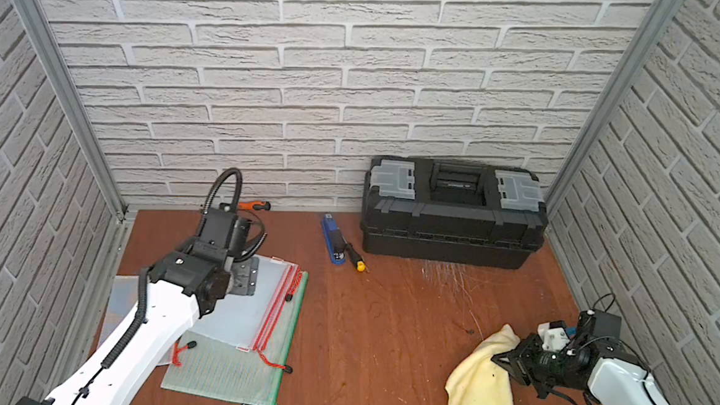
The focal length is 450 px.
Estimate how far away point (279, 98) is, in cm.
101.9
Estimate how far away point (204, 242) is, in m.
0.620
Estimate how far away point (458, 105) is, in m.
1.030
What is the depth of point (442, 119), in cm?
106.2
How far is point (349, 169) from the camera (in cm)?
116.7
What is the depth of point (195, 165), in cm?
116.5
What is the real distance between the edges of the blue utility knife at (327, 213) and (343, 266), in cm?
14.4
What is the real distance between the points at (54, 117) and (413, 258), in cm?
87.8
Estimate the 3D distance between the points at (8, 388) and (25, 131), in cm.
48.2
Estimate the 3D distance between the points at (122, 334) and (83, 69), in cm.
73.4
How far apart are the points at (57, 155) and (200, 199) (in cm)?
37.3
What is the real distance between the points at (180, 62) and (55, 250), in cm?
48.5
